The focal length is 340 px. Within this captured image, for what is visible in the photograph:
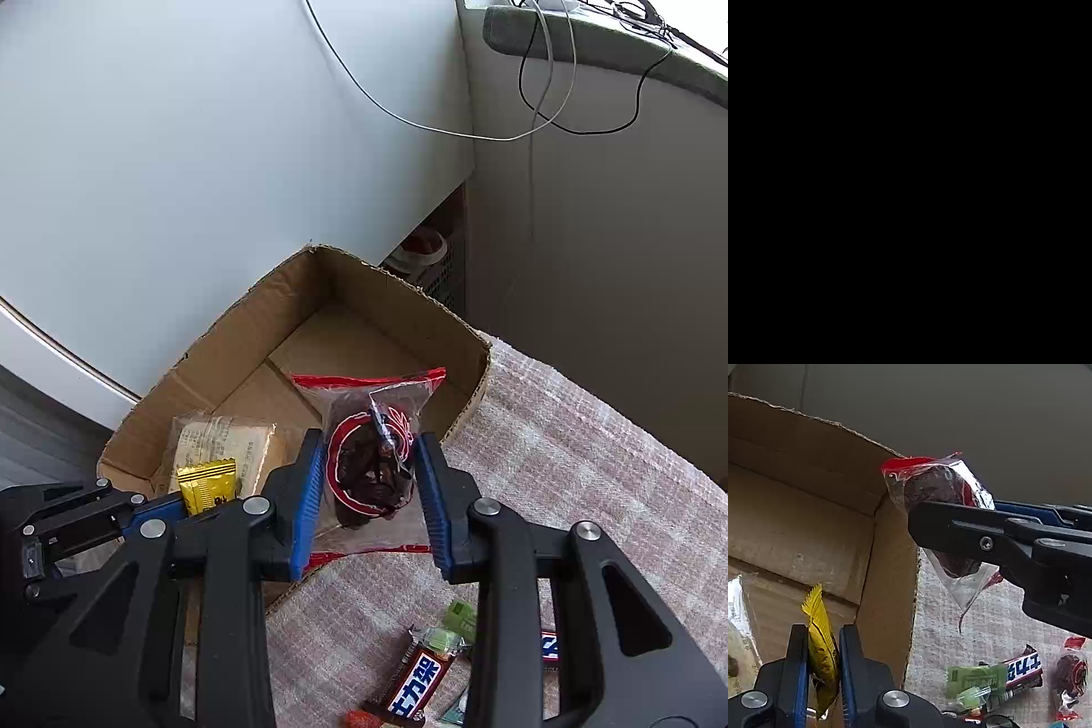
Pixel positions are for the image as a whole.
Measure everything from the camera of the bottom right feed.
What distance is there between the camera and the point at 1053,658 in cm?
30.8

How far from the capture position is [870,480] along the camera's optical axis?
24.7cm

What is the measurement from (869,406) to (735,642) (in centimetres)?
58.2

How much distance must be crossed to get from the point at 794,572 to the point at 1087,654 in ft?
1.10

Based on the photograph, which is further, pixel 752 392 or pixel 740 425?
pixel 752 392

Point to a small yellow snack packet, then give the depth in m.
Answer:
[821,642], 0.100 m

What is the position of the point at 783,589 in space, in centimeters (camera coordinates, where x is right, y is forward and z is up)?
(-8.0, 20.3, -2.8)

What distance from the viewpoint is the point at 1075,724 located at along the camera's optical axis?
28.3 cm

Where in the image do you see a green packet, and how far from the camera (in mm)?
[976, 676], 231 mm

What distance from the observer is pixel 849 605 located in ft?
0.73

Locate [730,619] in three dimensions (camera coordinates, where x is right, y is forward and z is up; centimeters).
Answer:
(-8.4, 14.1, -3.6)

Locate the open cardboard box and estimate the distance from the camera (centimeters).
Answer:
(888, 535), 23.6 centimeters

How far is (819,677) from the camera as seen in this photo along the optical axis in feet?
0.34

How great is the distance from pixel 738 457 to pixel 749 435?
0.02 metres

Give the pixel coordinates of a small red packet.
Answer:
(1070,676)

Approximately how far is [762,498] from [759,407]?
6.9 cm

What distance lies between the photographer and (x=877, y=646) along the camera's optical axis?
18.0cm

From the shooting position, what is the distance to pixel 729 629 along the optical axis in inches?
5.43

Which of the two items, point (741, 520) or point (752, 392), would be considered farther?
point (752, 392)

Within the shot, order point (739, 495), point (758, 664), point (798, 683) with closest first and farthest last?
point (798, 683) → point (758, 664) → point (739, 495)

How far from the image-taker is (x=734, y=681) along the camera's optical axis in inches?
5.10
